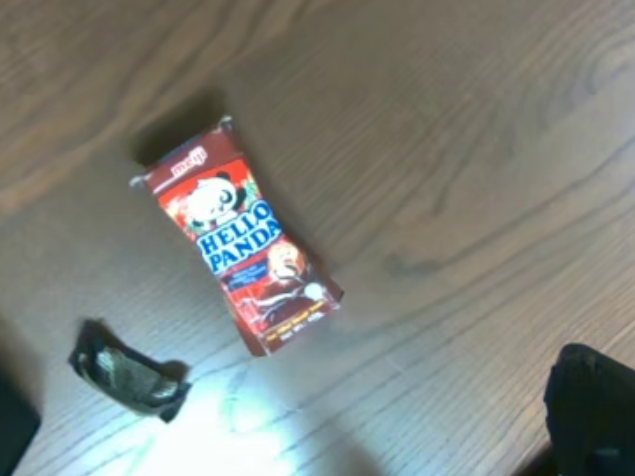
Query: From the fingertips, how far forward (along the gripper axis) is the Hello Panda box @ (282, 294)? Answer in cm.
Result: 23.0
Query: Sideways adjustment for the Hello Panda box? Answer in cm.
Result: right: 0.8
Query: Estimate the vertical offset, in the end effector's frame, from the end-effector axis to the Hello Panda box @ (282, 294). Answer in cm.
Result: down: 14.5
